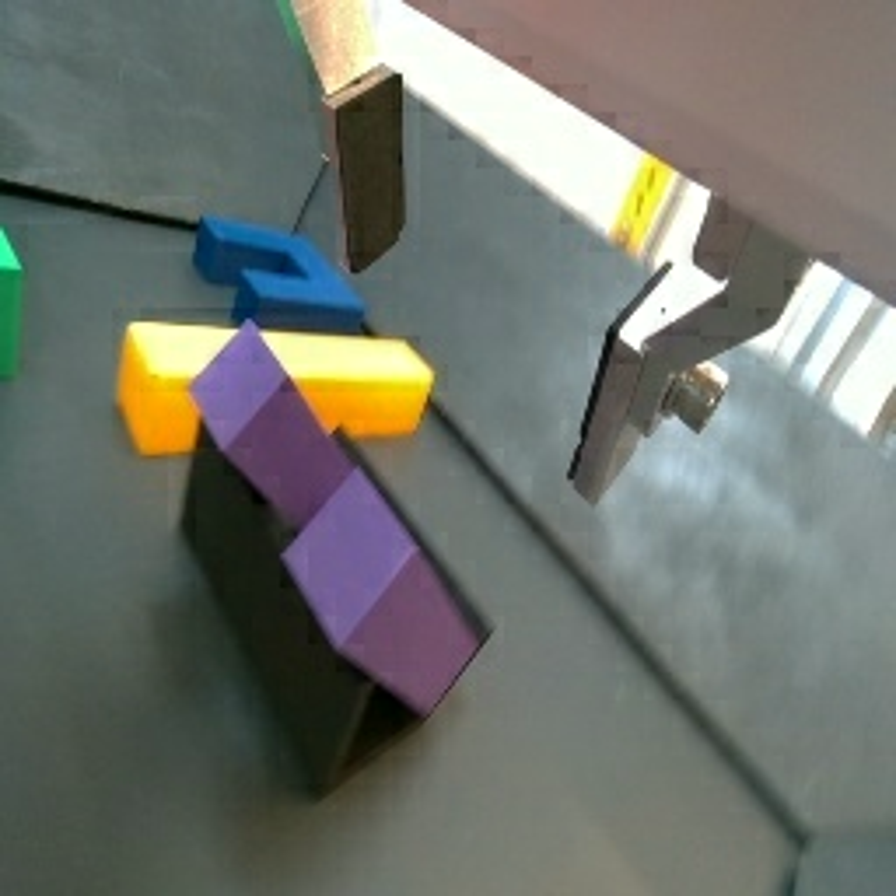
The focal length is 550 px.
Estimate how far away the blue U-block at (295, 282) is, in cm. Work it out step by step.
True size ≈ 13.0 cm
Edge pixels: (195, 262), (360, 295)
Apparent size = √((360 - 195)² + (295 - 262)²) = 168 px
Distance = focal length × true size / apparent size = 550 × 13.0 / 168 = 42.6 cm
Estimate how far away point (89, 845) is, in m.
0.159
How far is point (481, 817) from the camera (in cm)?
22.3
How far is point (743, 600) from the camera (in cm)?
35.0
